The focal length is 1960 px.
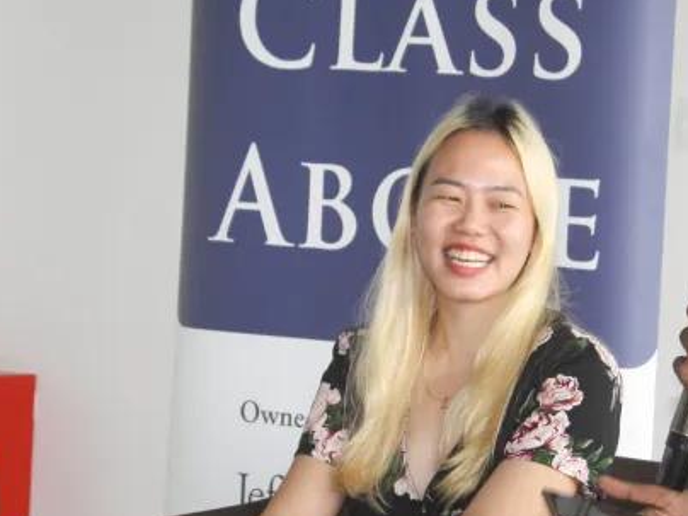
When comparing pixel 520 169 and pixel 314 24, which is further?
pixel 314 24

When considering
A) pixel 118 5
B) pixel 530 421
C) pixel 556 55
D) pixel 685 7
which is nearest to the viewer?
pixel 530 421

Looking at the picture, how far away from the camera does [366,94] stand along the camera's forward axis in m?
3.93

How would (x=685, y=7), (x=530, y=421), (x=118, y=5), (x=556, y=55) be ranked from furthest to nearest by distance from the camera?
(x=118, y=5) → (x=685, y=7) → (x=556, y=55) → (x=530, y=421)

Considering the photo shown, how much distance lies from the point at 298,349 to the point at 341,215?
29 centimetres

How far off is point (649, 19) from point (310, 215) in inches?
30.5

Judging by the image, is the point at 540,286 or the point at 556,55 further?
the point at 556,55

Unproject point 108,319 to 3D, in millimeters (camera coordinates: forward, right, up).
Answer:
(5497, -665, -173)

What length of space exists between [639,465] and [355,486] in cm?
52

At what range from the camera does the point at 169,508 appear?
4130mm

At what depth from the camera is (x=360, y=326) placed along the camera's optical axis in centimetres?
321

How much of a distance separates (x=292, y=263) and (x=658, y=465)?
1076 mm

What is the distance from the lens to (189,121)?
13.5 ft

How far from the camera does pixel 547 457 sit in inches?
111

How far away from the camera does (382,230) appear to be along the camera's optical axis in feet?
12.9

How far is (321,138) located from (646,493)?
1.64 meters

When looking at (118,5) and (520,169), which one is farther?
(118,5)

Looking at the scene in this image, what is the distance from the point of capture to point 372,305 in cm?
321

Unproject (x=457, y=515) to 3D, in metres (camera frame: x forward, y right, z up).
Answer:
(2.91, 0.17, -0.38)

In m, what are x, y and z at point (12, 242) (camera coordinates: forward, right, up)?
(5.68, -0.97, 0.04)

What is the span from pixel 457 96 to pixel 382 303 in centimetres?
89

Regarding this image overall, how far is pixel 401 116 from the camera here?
392 centimetres

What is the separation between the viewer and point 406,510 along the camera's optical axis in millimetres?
2974
